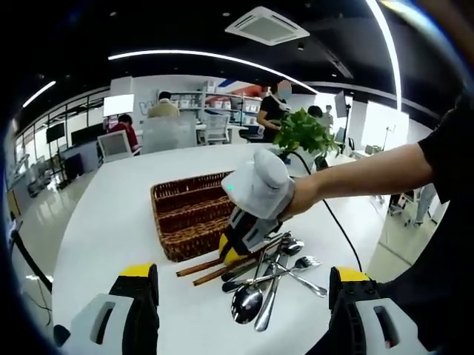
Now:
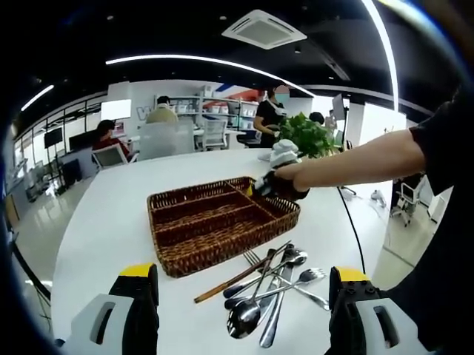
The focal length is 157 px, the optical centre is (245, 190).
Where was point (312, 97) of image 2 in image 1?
[315, 94]
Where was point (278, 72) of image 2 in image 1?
[281, 68]
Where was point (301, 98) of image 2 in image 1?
[303, 95]
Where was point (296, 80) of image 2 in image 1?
[299, 76]
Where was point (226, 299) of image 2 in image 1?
[224, 282]
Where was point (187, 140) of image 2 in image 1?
[189, 135]
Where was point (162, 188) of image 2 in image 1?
[165, 179]
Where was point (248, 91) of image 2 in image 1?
[251, 86]
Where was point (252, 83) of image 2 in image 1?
[255, 78]
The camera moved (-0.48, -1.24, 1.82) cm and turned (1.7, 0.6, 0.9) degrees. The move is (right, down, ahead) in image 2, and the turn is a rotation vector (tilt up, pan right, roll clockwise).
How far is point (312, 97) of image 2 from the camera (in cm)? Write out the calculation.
Same point in image 1: (315, 94)
Lens distortion: too large to triangulate
Estimated depth ≈ 471.8 cm
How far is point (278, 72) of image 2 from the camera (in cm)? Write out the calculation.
Same point in image 1: (281, 68)
Lens distortion: too large to triangulate
Estimated depth ≈ 367.7 cm
